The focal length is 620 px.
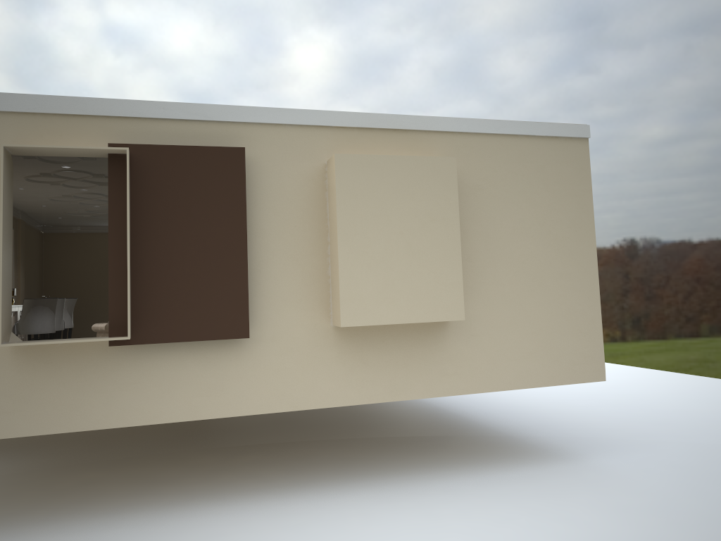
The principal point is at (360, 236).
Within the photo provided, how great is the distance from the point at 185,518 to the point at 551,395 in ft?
20.2

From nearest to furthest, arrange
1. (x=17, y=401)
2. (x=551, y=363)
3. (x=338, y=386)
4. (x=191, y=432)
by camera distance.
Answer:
(x=17, y=401), (x=338, y=386), (x=551, y=363), (x=191, y=432)

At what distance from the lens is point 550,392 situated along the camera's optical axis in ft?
31.2

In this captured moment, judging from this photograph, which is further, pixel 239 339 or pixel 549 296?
pixel 549 296

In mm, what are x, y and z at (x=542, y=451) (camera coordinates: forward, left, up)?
(6106, -1782, -2103)

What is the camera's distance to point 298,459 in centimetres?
618

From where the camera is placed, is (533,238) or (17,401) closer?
(17,401)

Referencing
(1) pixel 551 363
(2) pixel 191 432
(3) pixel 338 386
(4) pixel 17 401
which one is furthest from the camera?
(2) pixel 191 432

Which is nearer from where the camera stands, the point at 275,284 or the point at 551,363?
the point at 275,284

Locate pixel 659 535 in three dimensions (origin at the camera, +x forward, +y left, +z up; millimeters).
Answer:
(3987, -1911, -1909)

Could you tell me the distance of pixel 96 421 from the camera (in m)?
4.48

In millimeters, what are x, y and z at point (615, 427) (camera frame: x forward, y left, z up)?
(6988, -2861, -2138)

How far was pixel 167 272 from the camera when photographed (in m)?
4.60

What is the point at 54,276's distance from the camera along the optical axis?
12.2m

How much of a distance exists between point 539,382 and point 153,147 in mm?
3815

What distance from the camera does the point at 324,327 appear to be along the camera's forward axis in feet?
16.5

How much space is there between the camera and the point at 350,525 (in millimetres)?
4379

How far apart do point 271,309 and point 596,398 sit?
587cm

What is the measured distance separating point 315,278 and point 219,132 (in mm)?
1393

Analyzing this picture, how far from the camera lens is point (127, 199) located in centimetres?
443

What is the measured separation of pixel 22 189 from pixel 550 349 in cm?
689

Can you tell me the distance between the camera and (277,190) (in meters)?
5.03

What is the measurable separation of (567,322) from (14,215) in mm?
8409
